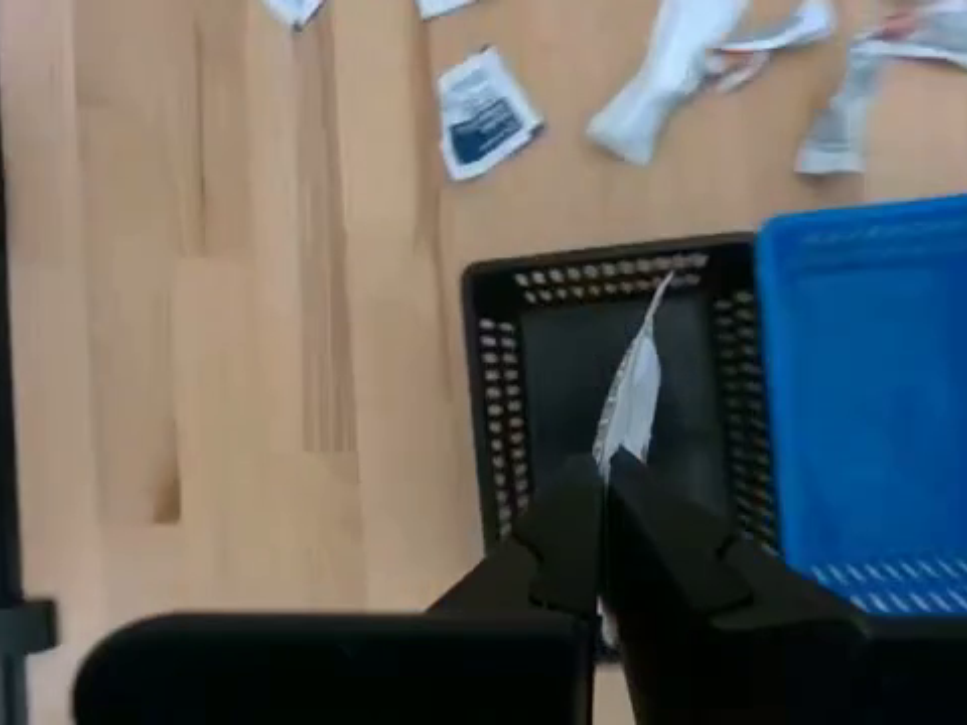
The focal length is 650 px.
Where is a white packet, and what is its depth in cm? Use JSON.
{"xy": [490, 113], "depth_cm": 29.8}
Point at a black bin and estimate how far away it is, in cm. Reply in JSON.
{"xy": [557, 305], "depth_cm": 28.3}
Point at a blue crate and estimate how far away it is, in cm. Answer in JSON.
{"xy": [955, 476], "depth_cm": 26.9}
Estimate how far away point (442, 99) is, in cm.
30.2
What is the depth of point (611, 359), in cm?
28.9
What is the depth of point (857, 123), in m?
0.275
